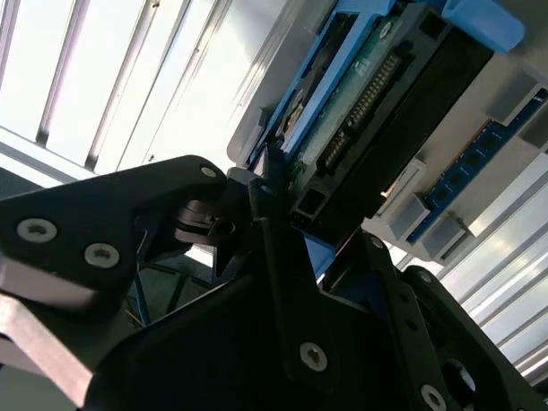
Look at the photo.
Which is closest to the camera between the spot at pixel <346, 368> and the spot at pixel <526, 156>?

The spot at pixel <346, 368>.

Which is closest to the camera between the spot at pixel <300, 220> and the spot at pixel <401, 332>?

The spot at pixel <401, 332>.

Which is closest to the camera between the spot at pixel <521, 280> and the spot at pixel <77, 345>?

The spot at pixel <77, 345>.

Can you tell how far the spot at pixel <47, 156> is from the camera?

28.7 centimeters.

